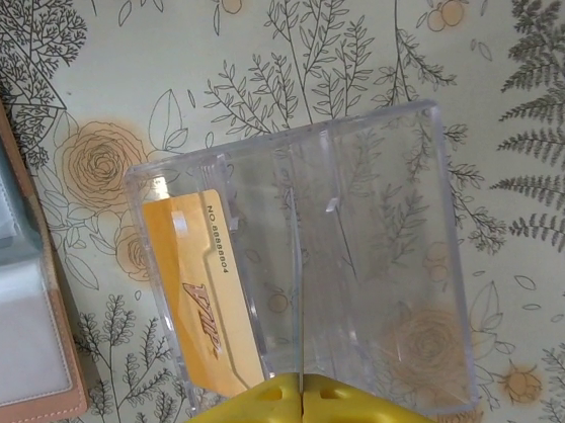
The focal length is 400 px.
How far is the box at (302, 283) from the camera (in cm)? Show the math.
True size ≈ 14.3 cm
Opposite edges: (160, 312), (457, 252)
Apparent size = √((457 − 160)² + (312 − 252)²) = 303 px
Depth = focal length × true size ÷ apparent size = 400 × 14.3 ÷ 303 = 18.9 cm
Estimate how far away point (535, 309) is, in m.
0.196
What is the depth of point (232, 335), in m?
0.151
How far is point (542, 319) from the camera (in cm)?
19.7
